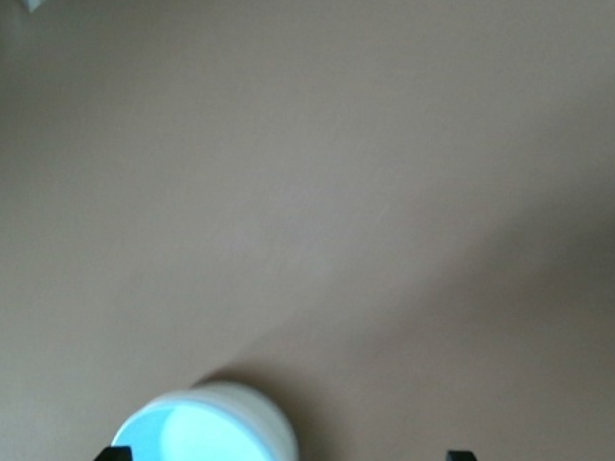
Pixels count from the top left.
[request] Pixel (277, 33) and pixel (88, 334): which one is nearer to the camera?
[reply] pixel (277, 33)
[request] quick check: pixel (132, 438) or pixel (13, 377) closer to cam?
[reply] pixel (132, 438)
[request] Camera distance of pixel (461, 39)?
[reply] 29.5 cm
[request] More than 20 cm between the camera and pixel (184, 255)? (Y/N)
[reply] Y
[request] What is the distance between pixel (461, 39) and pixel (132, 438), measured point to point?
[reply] 31.4 cm
